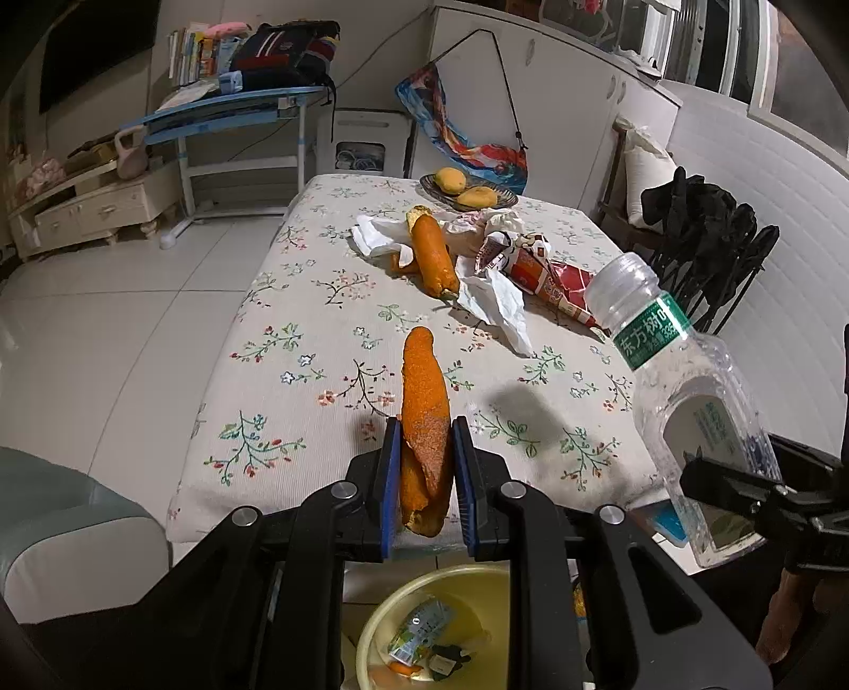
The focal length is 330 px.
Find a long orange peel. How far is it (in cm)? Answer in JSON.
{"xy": [423, 420], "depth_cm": 11.3}
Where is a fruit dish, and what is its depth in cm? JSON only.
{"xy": [470, 192], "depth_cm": 42.3}
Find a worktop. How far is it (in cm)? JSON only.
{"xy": [297, 382], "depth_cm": 19.0}
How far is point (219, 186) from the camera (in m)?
1.244
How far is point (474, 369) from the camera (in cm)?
22.3
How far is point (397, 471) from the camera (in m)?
0.097
